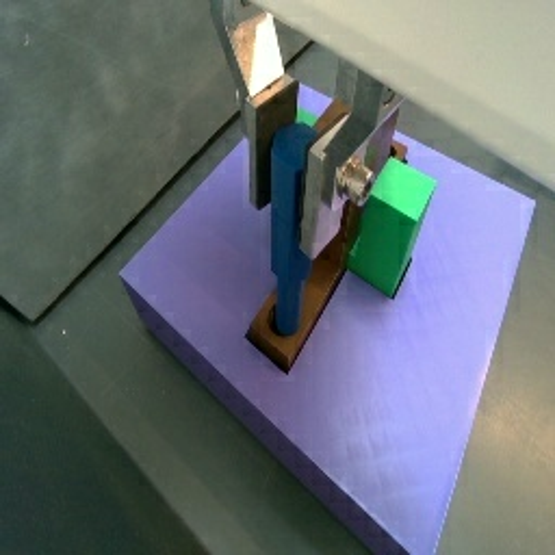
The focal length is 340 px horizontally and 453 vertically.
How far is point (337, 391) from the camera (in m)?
0.20
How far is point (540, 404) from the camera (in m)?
0.25
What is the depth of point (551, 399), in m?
0.25
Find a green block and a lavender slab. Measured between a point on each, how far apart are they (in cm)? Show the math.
Green block: pixel (395, 209), depth ~ 19.0 cm
Lavender slab: pixel (373, 415), depth ~ 19.3 cm
Gap in the image plane ~ 8.8 cm
Depth gap = 19.3 - 19.0 = 0.3 cm
Straight-line distance = sqrt(gap in the image plane**2 + depth gap**2) = sqrt(8.8**2 + 0.3**2) = 8.8 cm
